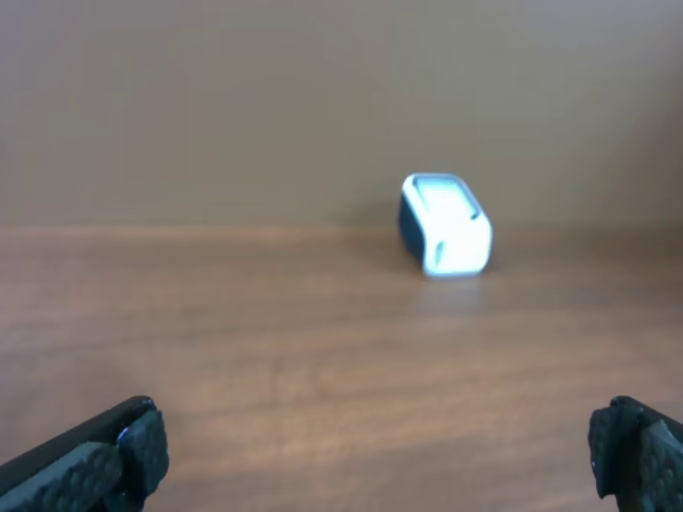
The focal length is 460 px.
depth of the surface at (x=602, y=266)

~62.0 centimeters.

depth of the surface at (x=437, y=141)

~63.8 centimeters.

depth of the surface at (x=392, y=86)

~58.9 centimeters.

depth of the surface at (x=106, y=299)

~45.8 centimeters.

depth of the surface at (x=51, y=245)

~54.1 centimeters.

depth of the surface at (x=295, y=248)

~58.8 centimeters.

